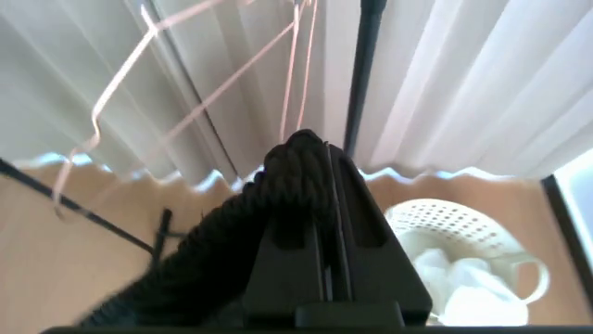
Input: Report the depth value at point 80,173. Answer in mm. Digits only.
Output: 1551
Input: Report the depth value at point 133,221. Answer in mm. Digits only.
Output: 1400
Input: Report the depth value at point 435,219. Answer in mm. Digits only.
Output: 1083
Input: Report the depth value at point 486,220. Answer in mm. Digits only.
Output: 981
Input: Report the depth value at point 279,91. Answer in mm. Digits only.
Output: 937
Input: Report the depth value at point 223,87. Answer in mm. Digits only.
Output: 911
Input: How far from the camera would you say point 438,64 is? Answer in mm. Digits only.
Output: 820
